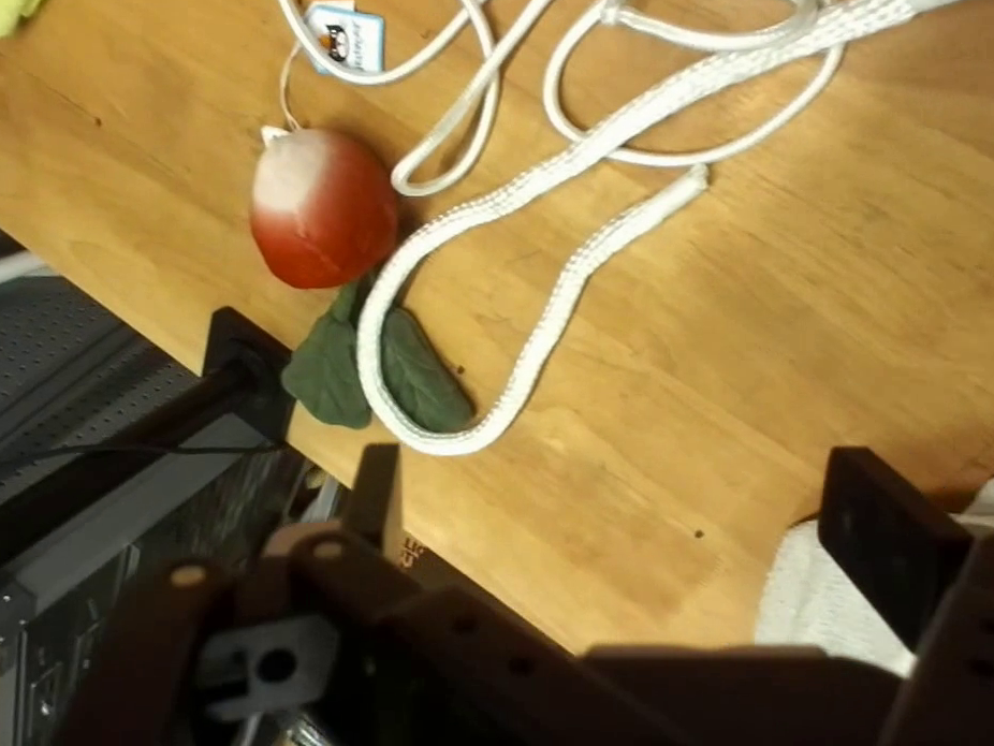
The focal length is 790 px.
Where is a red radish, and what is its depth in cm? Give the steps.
Pixel: (333, 214)
Endpoints: (310, 289), (340, 131)
Apparent span = √((340 - 310)² + (289 - 131)²) = 161 px
True span ≈ 7.9 cm
Distance = focal length × true span / apparent span = 790 × 7.9 / 161 = 38.8 cm
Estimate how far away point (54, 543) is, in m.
1.056
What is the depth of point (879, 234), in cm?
32.5
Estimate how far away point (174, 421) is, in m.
0.489
